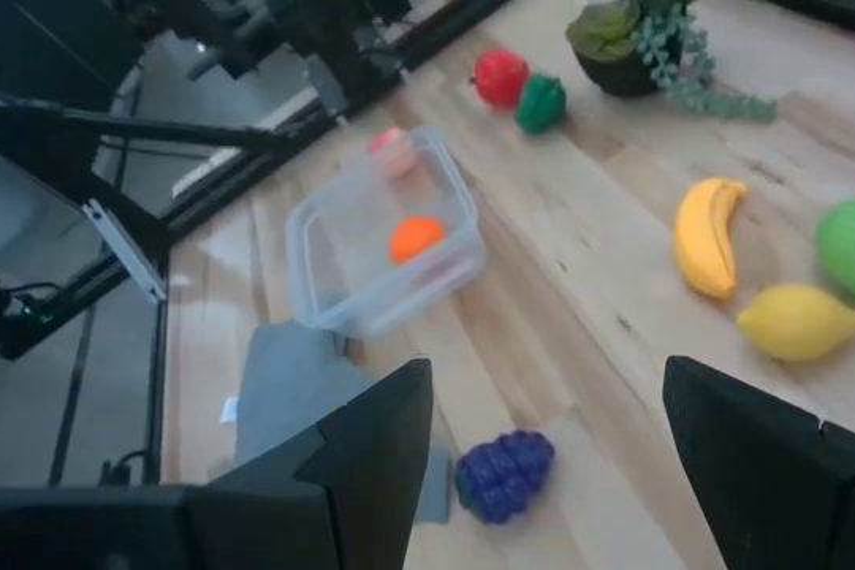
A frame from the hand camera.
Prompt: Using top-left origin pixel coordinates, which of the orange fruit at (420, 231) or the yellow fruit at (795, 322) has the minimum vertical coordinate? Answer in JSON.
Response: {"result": "the orange fruit"}

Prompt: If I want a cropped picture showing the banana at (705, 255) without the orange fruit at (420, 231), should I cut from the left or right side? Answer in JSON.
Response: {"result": "left"}

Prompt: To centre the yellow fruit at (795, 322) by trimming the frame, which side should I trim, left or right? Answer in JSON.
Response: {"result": "left"}

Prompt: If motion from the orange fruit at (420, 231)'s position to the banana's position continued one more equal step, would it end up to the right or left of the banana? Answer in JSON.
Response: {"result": "right"}

